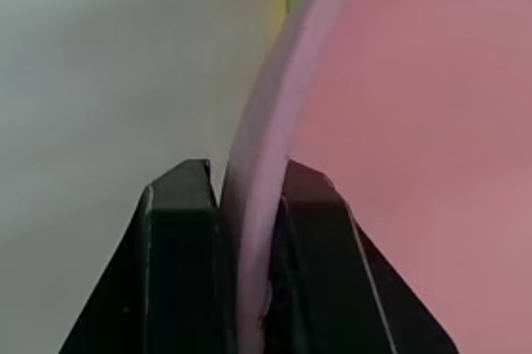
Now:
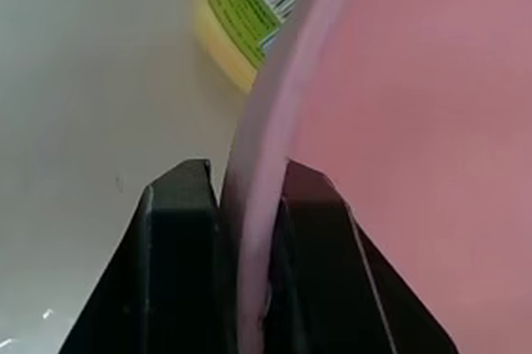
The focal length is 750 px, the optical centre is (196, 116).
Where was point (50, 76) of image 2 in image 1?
[116, 117]
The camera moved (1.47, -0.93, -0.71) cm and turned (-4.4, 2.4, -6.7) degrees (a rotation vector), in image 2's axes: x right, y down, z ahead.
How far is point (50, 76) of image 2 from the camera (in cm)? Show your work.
Match in image 1: (116, 117)
Lens distortion: small
Without the rotation = (116, 117) rotated by (4.4, -2.4, 6.7) degrees = (88, 48)
Shift in x = 88 - 50 = 38 px
Pixels from centre = 88 - 196 = -108 px
Depth = (focal length * move right - pixels from centre * move ahead) / shift = (750 * 1.47 - (-108) * (-0.71)) / 38 = (1102.5 - 76.68) / 38 = 1025.82 / 38 = 27.0 cm
